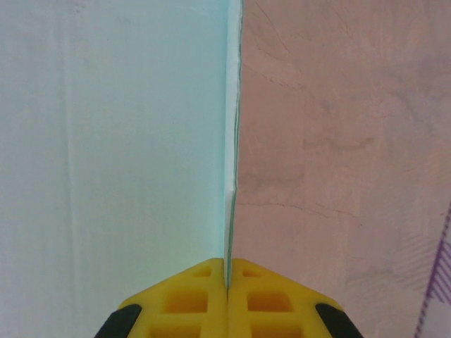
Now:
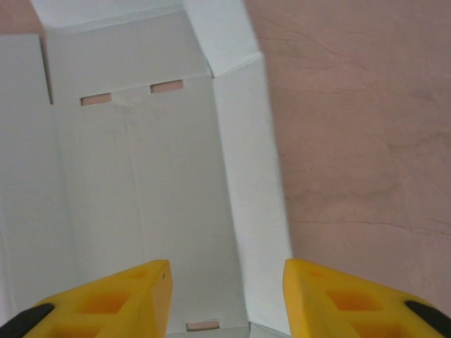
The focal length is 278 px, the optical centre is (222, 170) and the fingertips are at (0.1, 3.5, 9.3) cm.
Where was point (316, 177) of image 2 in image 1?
[255, 160]
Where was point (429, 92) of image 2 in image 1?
[328, 105]
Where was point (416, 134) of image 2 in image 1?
[318, 136]
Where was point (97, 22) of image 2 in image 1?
out of view
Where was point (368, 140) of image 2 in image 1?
[293, 134]
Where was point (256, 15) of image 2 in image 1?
out of view
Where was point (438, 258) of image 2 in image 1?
[314, 233]
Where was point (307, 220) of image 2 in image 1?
[243, 202]
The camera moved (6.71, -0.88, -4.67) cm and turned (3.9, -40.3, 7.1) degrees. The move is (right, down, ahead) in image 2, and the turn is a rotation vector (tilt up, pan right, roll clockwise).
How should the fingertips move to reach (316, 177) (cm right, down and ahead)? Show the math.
Same point in image 1: (255, 160)
Lens distortion: small
Without the rotation = (255, 160) rotated by (-3.9, 40.3, -7.1) degrees = (519, 157)
Shift in x = 519 - 316 = 203 px
Pixels from centre = 519 - 222 = 297 px
Depth = (focal length * move right - pixels from centre * move ahead) / shift = (278 * 6.71 - 297 * (-4.67)) / 203 = (1865.38 - (-1386.99)) / 203 = 3252.37 / 203 = 16.0 cm
Right of the camera = (x - centre x) * depth / focal length = (316 - 222) * 16.0 / 278 = 5.4 cm
Down from the camera = (y - centre y) * depth / focal length = (177 - 170) * 16.0 / 278 = 0.4 cm
Offset = (right, down, depth) - fingertips = (5.4, 0.4, 16.0) - (0.1, 3.5, 9.3) = (5.3, -3.1, 6.7) cm
If I closed now, would that point be between the fingertips? no
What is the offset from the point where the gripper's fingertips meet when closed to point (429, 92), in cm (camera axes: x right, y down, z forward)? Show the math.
Same point in image 1: (328, 105)
Lens distortion: small
Without the rotation = (328, 105) rotated by (-3.9, 40.3, -7.1) degrees = (693, 35)
Shift in x = 693 - 429 = 264 px
Pixels from centre = 693 - 222 = 471 px
Depth = (focal length * move right - pixels from centre * move ahead) / shift = (278 * 6.71 - 471 * (-4.67)) / 264 = (1865.38 - (-2199.57)) / 264 = 4064.95 / 264 = 15.4 cm
Right of the camera: about 11.6 cm
Down from the camera: about -4.4 cm
Offset = (right, down, depth) - fingertips = (11.6, -4.4, 15.4) - (0.1, 3.5, 9.3) = (11.5, -7.9, 6.1) cm
If I closed now, would that point be between the fingertips? no
